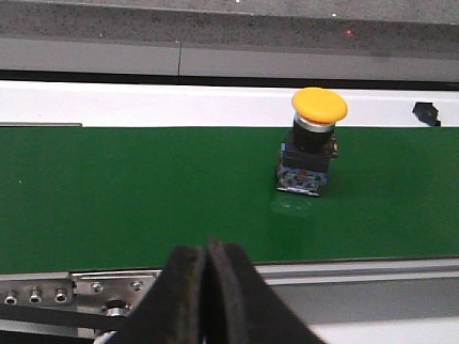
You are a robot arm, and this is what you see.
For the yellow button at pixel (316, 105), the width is 4 cm.
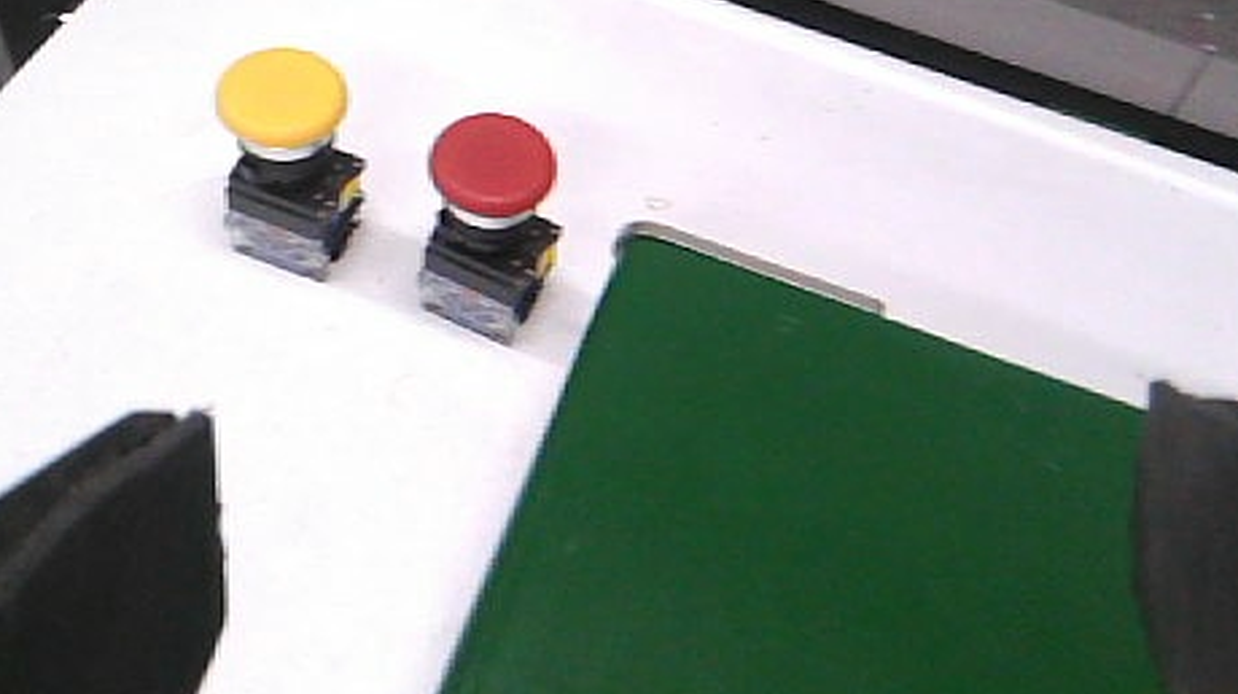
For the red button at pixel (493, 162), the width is 4 cm.
